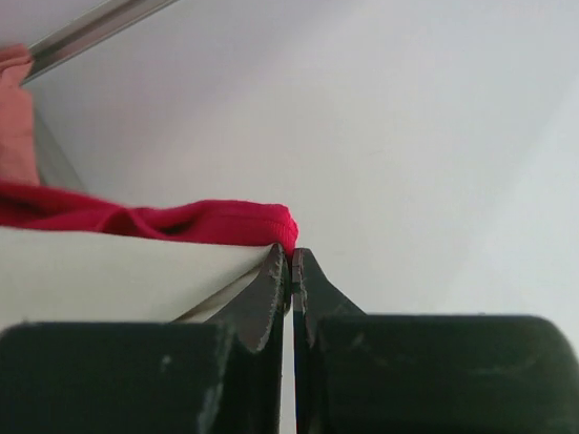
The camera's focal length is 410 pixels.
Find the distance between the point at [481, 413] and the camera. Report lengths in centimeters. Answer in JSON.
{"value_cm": 3.0}

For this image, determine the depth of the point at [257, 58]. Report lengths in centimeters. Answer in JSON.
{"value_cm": 48.7}

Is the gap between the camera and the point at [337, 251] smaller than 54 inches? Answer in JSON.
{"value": true}

